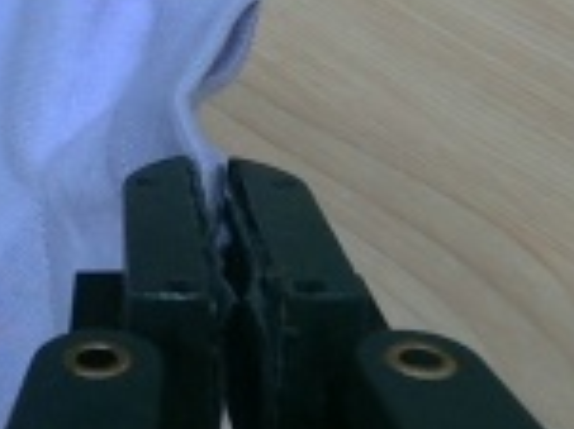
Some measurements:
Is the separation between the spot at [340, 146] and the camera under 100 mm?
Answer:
no
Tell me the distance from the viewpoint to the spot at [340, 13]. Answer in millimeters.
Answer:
251 mm
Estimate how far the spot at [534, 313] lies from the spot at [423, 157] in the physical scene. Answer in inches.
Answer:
1.9 in
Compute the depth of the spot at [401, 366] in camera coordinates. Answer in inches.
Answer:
2.9 in
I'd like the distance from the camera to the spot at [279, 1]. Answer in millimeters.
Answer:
252 mm
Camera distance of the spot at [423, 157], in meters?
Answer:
0.225 m
